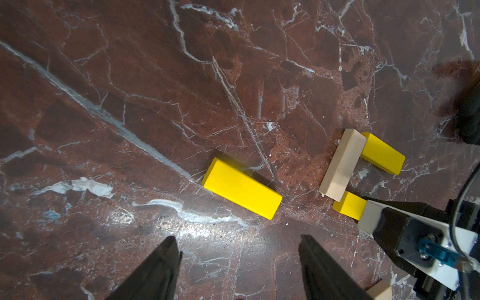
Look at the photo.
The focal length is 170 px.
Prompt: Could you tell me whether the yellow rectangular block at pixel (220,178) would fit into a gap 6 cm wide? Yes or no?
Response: yes

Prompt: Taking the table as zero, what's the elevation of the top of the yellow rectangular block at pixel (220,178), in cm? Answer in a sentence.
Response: Its top is 1.6 cm up.

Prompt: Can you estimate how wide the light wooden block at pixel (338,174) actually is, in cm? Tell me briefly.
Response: Around 3.2 cm across.

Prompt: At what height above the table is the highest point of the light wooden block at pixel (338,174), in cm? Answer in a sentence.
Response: Its top is 1.5 cm up.

